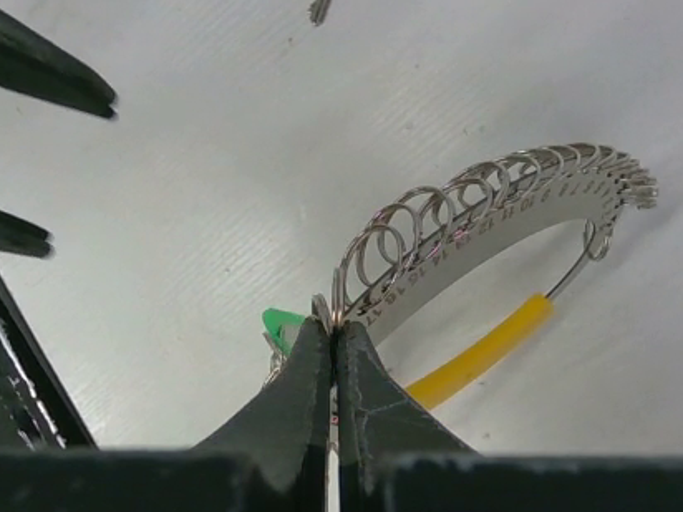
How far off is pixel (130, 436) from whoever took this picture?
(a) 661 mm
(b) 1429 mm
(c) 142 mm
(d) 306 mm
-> d
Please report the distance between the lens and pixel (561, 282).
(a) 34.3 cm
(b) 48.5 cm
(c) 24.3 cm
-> c
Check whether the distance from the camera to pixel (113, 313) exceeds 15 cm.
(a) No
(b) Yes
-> b
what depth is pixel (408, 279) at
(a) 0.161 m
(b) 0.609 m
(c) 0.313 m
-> a
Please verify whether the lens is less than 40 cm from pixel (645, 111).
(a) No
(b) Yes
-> b
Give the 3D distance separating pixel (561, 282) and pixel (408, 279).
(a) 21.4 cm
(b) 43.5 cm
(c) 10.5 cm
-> c
